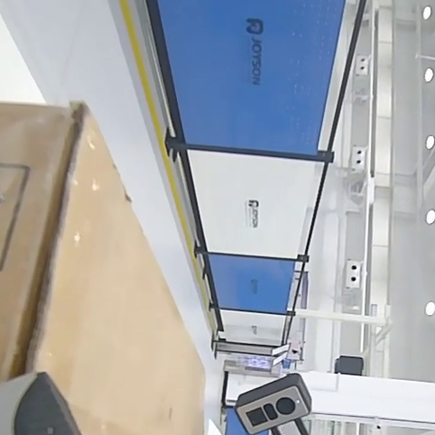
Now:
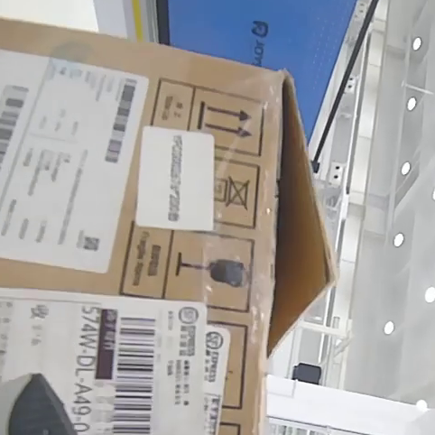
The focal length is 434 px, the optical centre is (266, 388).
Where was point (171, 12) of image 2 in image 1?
[163, 22]
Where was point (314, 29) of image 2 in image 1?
[310, 16]
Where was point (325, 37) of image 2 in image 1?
[322, 22]
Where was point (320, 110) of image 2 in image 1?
[328, 97]
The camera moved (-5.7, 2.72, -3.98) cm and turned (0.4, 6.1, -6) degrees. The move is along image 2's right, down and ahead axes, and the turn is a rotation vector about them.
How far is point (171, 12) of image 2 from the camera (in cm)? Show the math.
Same point in image 1: (163, 22)
Lens distortion: too large to triangulate
Depth ≈ 212.5 cm
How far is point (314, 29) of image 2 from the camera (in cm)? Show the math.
Same point in image 1: (310, 16)
Lens distortion: too large to triangulate
Depth ≈ 210.4 cm
